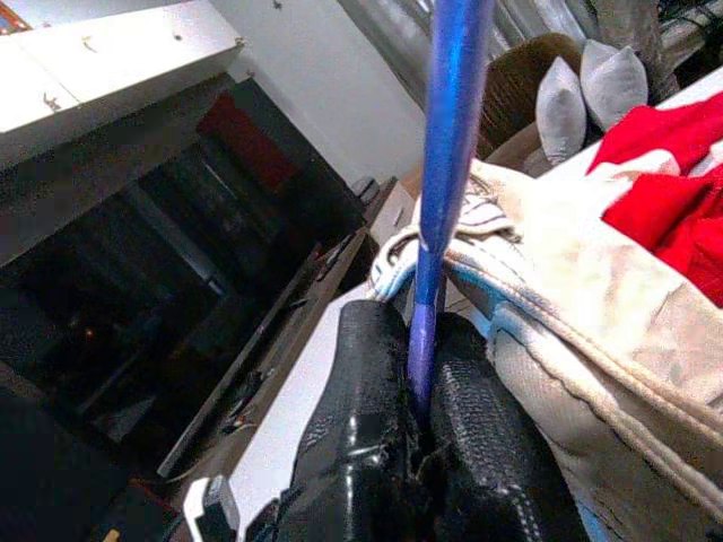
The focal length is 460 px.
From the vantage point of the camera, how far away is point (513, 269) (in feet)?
0.288

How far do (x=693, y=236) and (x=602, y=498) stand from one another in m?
0.324

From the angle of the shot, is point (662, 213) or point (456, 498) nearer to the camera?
point (456, 498)

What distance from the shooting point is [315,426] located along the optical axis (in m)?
0.064

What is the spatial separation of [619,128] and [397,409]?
711 millimetres

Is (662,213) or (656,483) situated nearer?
(656,483)

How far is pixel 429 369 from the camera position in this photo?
0.241ft

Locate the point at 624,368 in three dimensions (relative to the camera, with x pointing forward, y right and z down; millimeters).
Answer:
(68, 40, 15)

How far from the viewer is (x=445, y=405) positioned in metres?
0.066

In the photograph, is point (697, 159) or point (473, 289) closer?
point (473, 289)

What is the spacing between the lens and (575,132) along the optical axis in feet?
3.952

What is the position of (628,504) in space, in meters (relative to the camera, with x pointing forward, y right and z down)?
(0.074, 0.044, 0.038)

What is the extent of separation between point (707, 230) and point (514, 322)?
330mm

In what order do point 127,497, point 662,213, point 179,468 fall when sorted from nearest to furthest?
point 662,213 → point 127,497 → point 179,468

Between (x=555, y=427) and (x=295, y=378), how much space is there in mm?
872

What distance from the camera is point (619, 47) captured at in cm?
118.2

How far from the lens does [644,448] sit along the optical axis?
0.220 ft

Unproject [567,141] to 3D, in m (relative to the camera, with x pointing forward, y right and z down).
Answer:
(1.211, 0.556, -0.331)

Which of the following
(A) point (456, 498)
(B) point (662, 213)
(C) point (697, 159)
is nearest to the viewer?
(A) point (456, 498)

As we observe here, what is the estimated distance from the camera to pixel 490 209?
0.386 feet

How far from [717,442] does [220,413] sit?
4.309 feet

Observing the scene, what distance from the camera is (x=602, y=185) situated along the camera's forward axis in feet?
1.429

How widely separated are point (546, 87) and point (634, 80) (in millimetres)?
234
